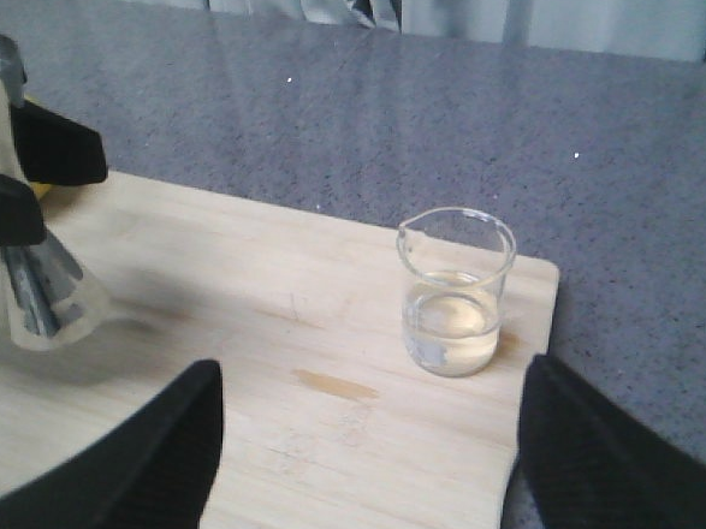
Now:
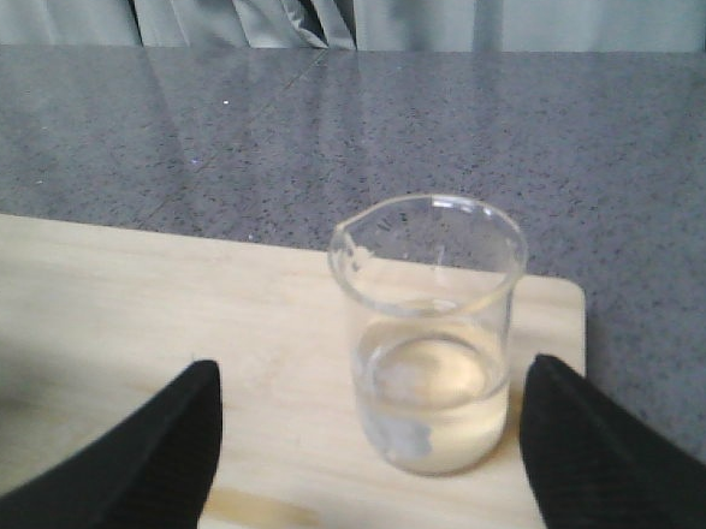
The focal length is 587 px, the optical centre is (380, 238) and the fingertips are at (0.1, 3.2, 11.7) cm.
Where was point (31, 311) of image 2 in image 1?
[173, 254]
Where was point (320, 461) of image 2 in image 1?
[378, 363]
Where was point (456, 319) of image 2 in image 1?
[471, 288]
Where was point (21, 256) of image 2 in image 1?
[156, 212]
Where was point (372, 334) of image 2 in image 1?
[416, 290]
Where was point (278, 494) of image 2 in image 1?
[353, 379]
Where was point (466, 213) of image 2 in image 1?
[483, 221]
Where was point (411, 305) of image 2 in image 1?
[443, 277]
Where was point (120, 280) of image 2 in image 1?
[233, 236]
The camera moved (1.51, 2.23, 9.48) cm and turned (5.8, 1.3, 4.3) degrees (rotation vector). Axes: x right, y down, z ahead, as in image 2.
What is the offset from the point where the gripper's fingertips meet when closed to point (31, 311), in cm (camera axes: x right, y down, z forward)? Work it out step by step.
In image 1: (173, 254)
Lens distortion: small
With the camera's turn undone = (173, 254) rotated by (-5.8, -1.3, -4.3) degrees = (160, 330)
Disparity in x = 160 − 31 = 129 px
Pixels from centre = 160 − 380 = -220 px
Depth = (focal length × move right − pixels from centre × move ahead) / disparity = (587 × 1.51 − (-220) × 9.48) / 129 = (886.37 − (-2085.6)) / 129 = 2971.97 / 129 = 23.0 cm
Right of the camera = (x − centre x) × depth / focal length = (31 − 380) × 23.0 / 587 = -13.7 cm
Down from the camera = (y − centre y) × depth / focal length = (311 − 238) × 23.0 / 587 = 2.9 cm
From the fingertips = (right, down, depth) − fingertips = (-13.7, 2.9, 23.0) − (0.1, 3.2, 11.7) = (-13.8, -0.3, 11.3) cm
Is that point where the fingertips would close? no
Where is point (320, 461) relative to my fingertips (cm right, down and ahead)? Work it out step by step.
In image 1: (378, 363)
Lens distortion: small
With the camera's turn undone = (378, 363) rotated by (-5.8, -1.3, -4.3) degrees = (376, 427)
Disparity in x = 376 − 320 = 56 px
Pixels from centre = 376 − 380 = -4 px
Depth = (focal length × move right − pixels from centre × move ahead) / disparity = (587 × 1.51 − (-4) × 9.48) / 56 = (886.37 − (-37.92)) / 56 = 924.29 / 56 = 16.5 cm
Right of the camera = (x − centre x) × depth / focal length = (320 − 380) × 16.5 / 587 = -1.7 cm
Down from the camera = (y − centre y) × depth / focal length = (461 − 238) × 16.5 / 587 = 6.3 cm
From the fingertips = (right, down, depth) − fingertips = (-1.7, 6.3, 16.5) − (0.1, 3.2, 11.7) = (-1.8, 3.1, 4.8) cm
Is that point where the fingertips would close? no
